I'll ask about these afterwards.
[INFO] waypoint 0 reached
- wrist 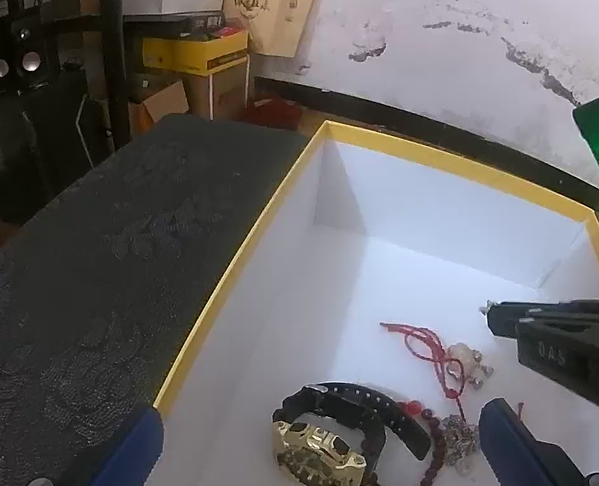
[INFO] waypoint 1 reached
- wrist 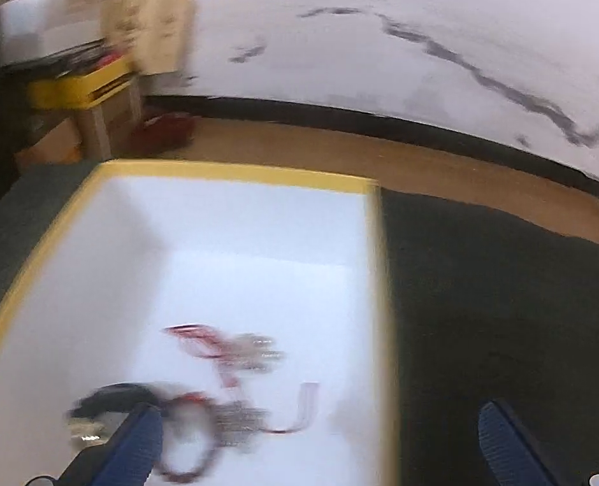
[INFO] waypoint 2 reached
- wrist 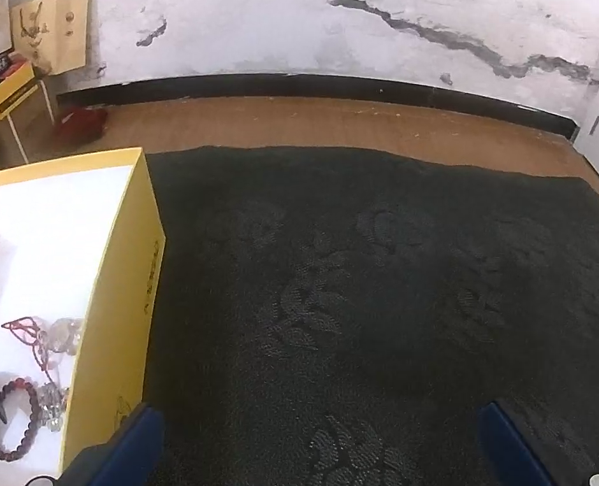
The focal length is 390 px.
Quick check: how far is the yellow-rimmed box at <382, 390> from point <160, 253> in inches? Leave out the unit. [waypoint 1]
11.1
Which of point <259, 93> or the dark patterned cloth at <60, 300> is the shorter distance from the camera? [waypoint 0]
dark patterned cloth at <60, 300>
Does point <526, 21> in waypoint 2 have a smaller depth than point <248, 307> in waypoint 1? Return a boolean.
false
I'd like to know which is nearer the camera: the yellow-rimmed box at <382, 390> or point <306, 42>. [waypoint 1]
yellow-rimmed box at <382, 390>
